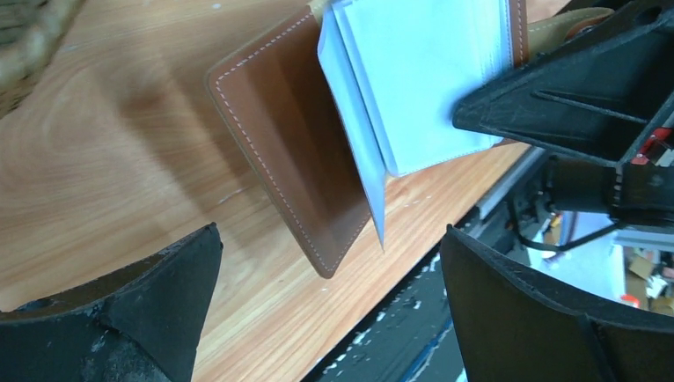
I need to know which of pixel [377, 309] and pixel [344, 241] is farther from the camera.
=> Pixel [377, 309], it's more distant.
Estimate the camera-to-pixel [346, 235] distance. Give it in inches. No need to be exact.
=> I'd say 7 in.
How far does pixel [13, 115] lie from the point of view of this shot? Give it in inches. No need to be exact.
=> Roughly 5 in.
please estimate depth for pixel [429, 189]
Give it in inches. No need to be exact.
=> Somewhere near 12 in.
